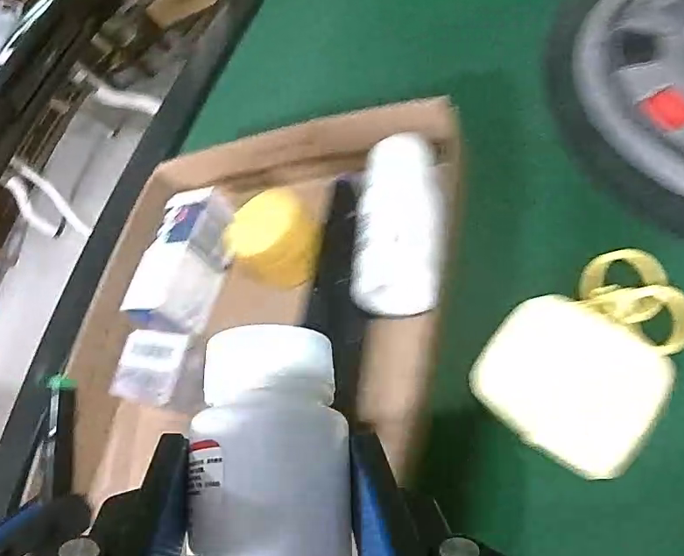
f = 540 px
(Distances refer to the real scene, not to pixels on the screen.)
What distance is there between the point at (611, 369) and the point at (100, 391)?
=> 0.253 m.
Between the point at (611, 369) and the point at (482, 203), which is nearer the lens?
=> The point at (611, 369).
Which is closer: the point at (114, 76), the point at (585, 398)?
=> The point at (585, 398).
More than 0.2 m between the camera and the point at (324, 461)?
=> No.
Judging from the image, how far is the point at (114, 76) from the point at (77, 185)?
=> 0.693 m.
